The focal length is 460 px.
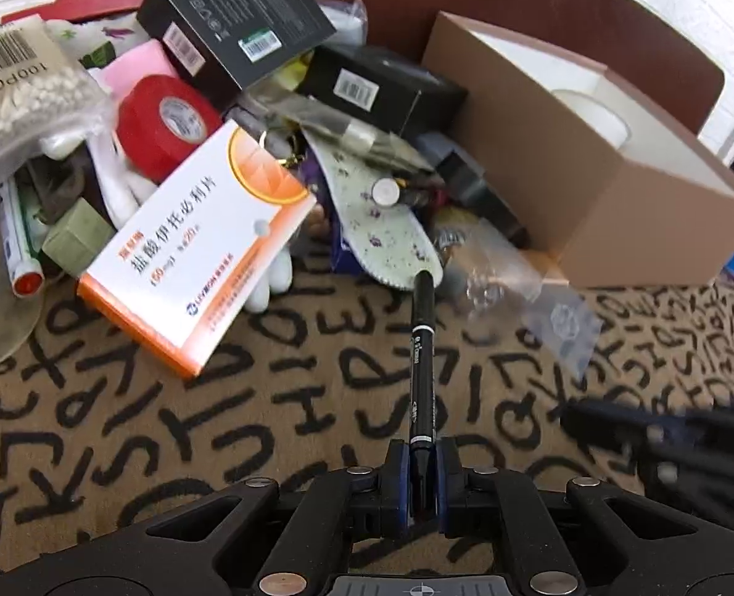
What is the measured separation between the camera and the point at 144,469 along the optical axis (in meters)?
0.161

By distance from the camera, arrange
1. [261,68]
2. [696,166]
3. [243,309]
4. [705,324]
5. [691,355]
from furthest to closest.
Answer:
[696,166], [705,324], [691,355], [261,68], [243,309]

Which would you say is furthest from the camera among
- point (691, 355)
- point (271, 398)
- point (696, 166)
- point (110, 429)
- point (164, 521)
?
point (696, 166)

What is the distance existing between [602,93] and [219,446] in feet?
2.006

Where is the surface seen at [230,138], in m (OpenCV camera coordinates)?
(-0.071, -0.082, 0.220)

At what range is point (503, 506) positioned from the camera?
0.266ft

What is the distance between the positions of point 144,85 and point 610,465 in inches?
12.96

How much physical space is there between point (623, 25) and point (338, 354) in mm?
588

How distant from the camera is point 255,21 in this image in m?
0.254

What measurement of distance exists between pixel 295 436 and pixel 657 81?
0.709 m

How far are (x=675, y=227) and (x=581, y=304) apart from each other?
0.389 feet

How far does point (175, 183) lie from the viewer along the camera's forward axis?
0.646 feet

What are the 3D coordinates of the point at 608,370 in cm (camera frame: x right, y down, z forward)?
(15.6, 4.5, 26.7)

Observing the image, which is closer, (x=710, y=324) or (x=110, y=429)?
(x=110, y=429)

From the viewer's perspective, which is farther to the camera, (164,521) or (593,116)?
(593,116)

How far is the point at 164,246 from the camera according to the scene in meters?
0.188

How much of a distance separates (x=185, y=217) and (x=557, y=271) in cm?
23.2

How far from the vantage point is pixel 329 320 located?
0.798 feet

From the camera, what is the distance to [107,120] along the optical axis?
0.191 m

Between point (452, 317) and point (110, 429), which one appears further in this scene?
point (452, 317)

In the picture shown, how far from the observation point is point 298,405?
0.660ft

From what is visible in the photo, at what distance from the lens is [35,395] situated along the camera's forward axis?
0.554 feet

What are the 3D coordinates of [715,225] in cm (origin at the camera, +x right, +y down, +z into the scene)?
(30.0, -7.2, 31.6)
